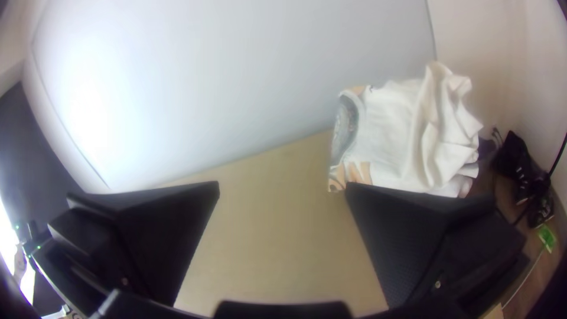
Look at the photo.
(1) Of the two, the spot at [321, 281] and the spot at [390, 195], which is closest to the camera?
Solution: The spot at [390, 195].
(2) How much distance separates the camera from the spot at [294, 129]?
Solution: About 0.702 meters.
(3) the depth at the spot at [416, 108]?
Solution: About 0.241 meters.
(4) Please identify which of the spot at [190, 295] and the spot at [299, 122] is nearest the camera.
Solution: The spot at [190, 295].
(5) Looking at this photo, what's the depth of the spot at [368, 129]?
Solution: About 0.307 meters.
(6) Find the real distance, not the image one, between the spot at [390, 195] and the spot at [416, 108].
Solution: About 0.236 meters.
